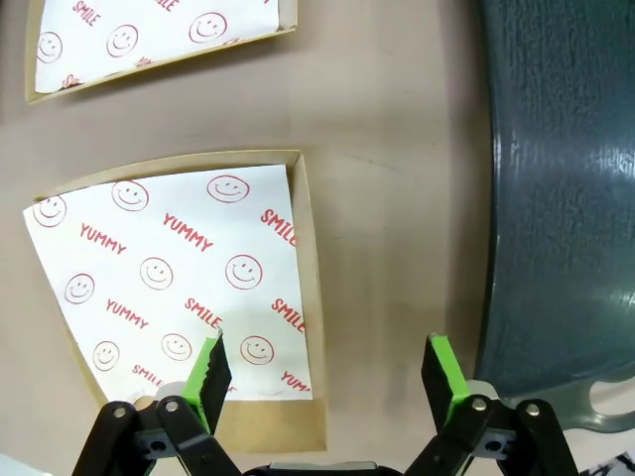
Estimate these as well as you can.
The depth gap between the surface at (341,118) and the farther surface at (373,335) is 28 millimeters.
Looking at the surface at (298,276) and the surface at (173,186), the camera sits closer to the surface at (173,186).
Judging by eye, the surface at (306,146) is 154 millimeters from the camera.
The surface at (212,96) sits 148 millimeters from the camera.
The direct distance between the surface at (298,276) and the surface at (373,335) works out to 50 millimeters.
